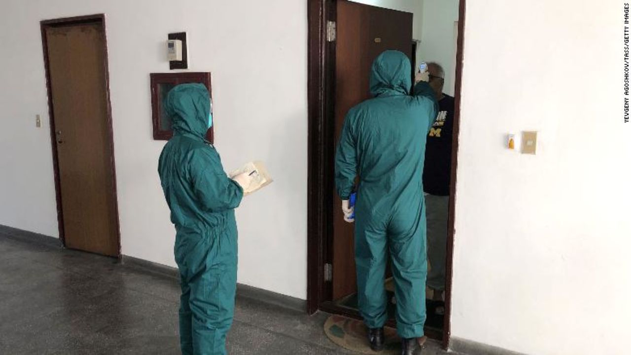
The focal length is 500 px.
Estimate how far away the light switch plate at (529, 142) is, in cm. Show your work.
Edge pixels: (529, 130), (529, 154)
Actual span ≈ 10.2 cm
Span in the image = 154 - 130 = 24 px
Distance from the camera = focal length * actual span / span in the image = 500 * 10.2 / 24 = 212.5 cm
